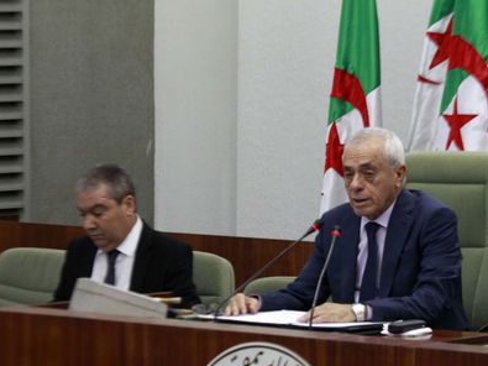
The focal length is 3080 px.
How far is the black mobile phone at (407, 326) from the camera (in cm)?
677.2
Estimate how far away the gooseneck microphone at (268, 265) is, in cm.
756.5
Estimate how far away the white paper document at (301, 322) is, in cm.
673.4
